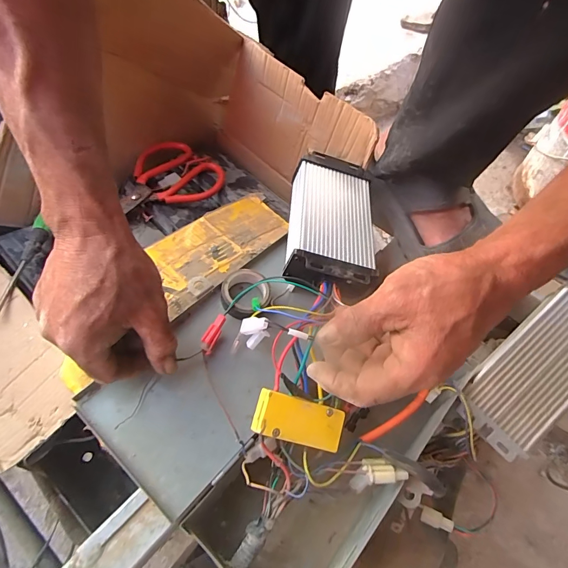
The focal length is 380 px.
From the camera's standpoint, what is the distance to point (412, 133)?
1.264 feet

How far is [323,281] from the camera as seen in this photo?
370mm

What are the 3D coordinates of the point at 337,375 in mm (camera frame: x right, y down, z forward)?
(38, 64, 268)

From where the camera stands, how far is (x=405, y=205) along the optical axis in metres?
0.471

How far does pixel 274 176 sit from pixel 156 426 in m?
0.396

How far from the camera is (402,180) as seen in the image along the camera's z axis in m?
0.470

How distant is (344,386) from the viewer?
26.0 centimetres

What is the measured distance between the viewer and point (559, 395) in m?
0.383

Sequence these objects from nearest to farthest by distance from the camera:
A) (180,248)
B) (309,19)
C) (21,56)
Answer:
1. (21,56)
2. (180,248)
3. (309,19)

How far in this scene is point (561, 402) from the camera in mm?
380

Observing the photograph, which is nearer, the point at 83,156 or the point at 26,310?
the point at 83,156

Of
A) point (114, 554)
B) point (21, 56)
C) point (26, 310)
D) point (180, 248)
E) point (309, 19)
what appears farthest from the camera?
point (309, 19)

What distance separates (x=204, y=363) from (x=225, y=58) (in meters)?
0.422

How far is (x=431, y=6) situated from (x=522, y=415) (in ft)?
4.060

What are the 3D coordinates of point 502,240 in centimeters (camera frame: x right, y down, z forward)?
(13.5, -2.7, 23.6)

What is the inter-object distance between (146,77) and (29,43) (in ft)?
0.897

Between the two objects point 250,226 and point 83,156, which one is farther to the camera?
point 250,226

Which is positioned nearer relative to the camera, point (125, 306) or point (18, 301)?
point (125, 306)

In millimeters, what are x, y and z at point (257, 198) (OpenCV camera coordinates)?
(-37, -117, 522)

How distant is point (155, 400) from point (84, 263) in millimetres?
135

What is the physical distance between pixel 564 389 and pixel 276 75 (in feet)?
1.592

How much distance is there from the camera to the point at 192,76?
532 millimetres

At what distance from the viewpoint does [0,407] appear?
33.5 centimetres
